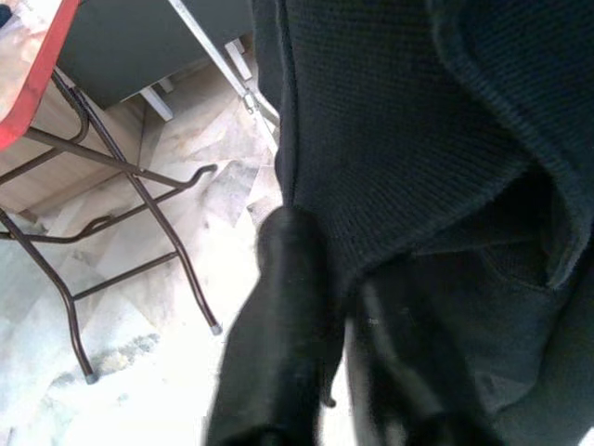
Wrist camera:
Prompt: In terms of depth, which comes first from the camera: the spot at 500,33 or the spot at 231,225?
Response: The spot at 500,33.

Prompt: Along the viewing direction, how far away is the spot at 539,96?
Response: 5.6 centimetres.

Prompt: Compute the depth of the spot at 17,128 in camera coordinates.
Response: 34.6 centimetres.

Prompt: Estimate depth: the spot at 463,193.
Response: 6.0 centimetres.

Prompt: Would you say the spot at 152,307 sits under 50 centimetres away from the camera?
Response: No.

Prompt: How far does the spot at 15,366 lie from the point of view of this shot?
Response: 107.5 centimetres.

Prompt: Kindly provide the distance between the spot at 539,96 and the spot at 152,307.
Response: 106.3 centimetres.

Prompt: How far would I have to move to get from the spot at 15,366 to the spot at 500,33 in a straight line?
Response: 139.3 centimetres.

